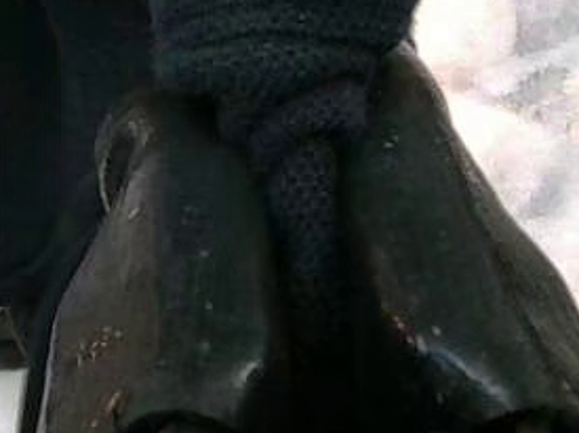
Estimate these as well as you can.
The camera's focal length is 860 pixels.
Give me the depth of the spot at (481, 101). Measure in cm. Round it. 100 cm.
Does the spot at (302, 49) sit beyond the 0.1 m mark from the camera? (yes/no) No.
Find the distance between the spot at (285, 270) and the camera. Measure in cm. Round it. 6 cm.
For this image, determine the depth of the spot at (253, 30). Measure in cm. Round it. 7 cm.
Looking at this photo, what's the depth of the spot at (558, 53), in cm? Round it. 103 cm.
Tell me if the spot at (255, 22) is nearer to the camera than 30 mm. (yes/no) No.
